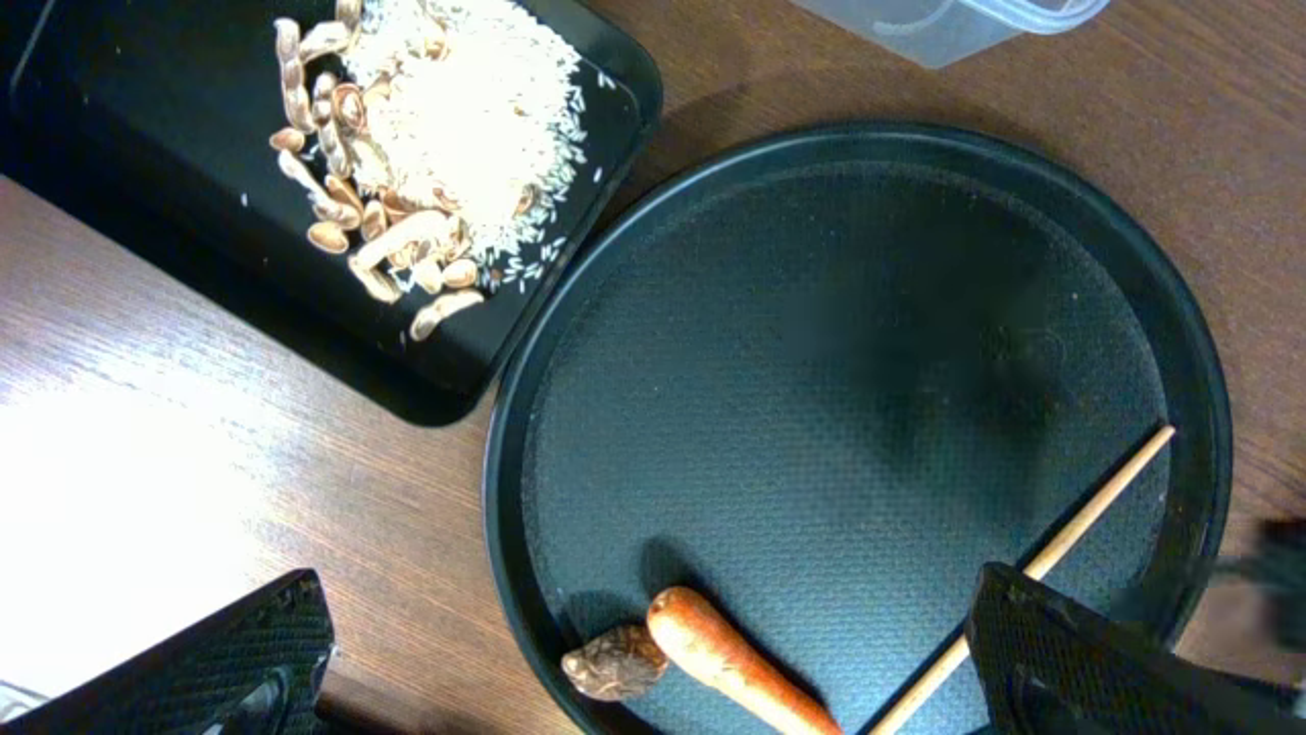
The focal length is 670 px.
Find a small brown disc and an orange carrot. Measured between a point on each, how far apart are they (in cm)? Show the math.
Small brown disc: at (611, 658), depth ≈ 33.6 cm
Orange carrot: at (737, 668), depth ≈ 33.4 cm
Gap in the image plane ≈ 6.4 cm
Depth gap = 33.6 − 33.4 = 0.2 cm
Straight-line distance = √(gap in the image plane² + depth gap²) = √(6.4² + 0.2²) = 6.4 cm
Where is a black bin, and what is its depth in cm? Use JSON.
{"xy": [123, 225], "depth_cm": 30.3}
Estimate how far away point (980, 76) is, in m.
0.308
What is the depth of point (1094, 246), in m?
0.316
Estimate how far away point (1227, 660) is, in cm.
36.4
